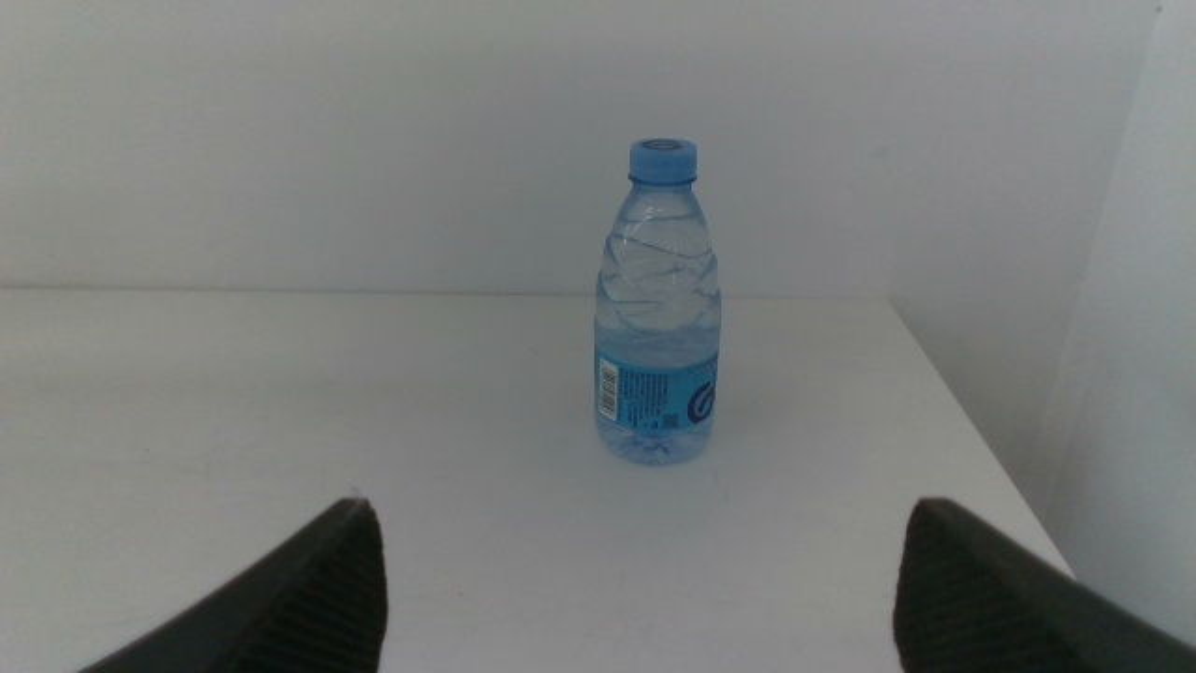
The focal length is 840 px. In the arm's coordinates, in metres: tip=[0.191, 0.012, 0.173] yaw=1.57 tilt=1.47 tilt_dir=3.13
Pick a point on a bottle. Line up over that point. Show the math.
Bottle: at (658, 311)
Going straight down, the gripper lands: below the image
Gap right in the image ≈ 0.026 m
Gap up in the image ≈ 0.280 m
Image right, in the arm's axes = (cos(yaw), sin(yaw)) = (cos(1.57), sin(1.57)) = (0.001, 1.000)
Image up, in the arm's axes = (-sin(yaw), cos(yaw)) = (-1.000, 0.001)
Move = gap right × image right + gap up × image up = 0.026 × (0.001, 1.000) + 0.280 × (-1.000, 0.001) = (-0.280, 0.026) m
Goal = tip + move = (0.191, 0.012) + (-0.280, 0.026) = (-0.089, 0.038) m
Distance to move = √((-0.280)² + 0.026²) = 0.281 m
Lined up before moving (within 0.02 m)? 0.281 ≥ 0.02, so no
